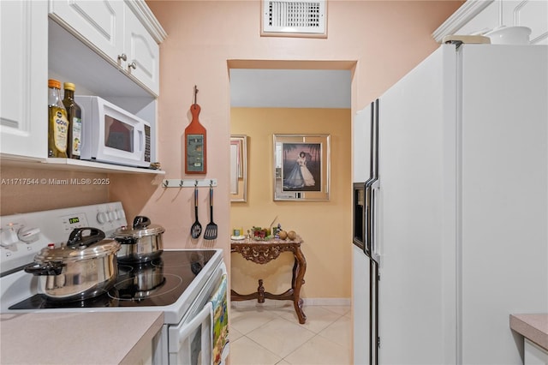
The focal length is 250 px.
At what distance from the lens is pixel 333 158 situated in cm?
302

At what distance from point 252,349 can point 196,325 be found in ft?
5.20

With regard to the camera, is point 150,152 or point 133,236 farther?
point 150,152

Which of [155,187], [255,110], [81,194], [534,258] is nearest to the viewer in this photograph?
[534,258]

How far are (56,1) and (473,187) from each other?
147 centimetres

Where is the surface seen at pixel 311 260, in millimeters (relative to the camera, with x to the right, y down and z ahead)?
(452, 940, 3014)

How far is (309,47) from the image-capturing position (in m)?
1.60

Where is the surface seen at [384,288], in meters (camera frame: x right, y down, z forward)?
(0.51, 0.49, 1.16)

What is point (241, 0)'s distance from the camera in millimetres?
1592

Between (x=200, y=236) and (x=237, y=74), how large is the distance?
4.78 ft

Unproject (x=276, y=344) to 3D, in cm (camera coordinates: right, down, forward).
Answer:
(2, 147, 226)

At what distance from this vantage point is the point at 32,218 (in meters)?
1.00

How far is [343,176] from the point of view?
3.03m

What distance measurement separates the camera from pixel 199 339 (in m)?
1.05

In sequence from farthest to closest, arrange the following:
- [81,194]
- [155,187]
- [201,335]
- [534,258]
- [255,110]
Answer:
[255,110] > [155,187] > [81,194] > [201,335] > [534,258]

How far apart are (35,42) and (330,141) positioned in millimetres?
2678

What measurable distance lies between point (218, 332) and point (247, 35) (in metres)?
1.73

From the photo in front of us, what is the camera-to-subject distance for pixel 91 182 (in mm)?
1438

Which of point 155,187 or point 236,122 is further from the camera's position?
point 236,122

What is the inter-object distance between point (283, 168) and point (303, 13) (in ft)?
5.48

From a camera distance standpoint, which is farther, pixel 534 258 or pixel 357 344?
pixel 357 344

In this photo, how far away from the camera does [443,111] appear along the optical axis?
773 mm

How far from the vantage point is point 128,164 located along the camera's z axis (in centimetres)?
123
